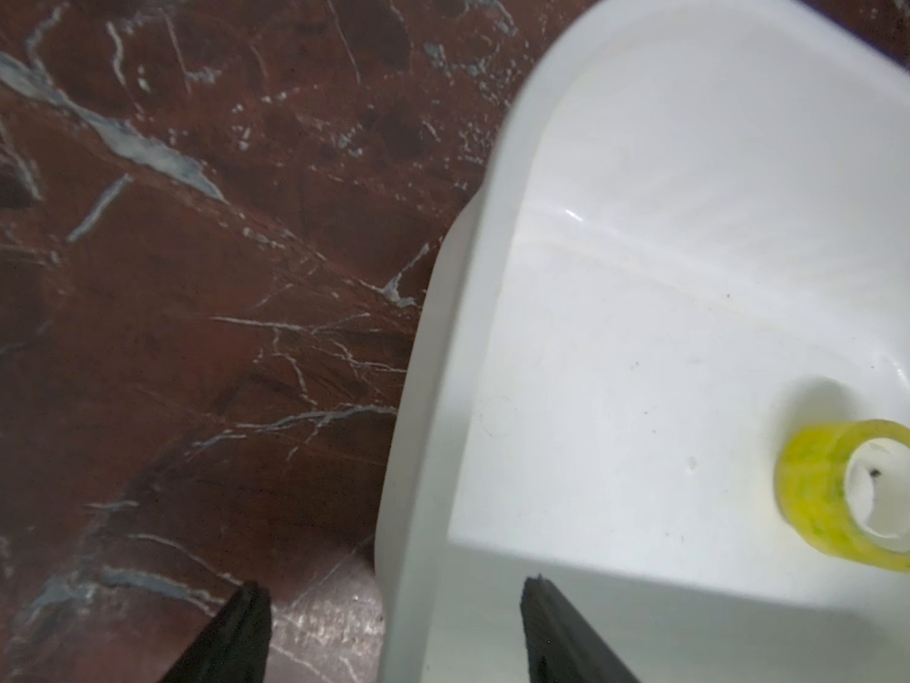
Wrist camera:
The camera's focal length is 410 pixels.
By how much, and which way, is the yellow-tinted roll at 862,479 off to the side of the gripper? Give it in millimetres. right by 175 millimeters
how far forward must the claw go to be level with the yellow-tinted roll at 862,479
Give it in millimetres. ~56 millimeters
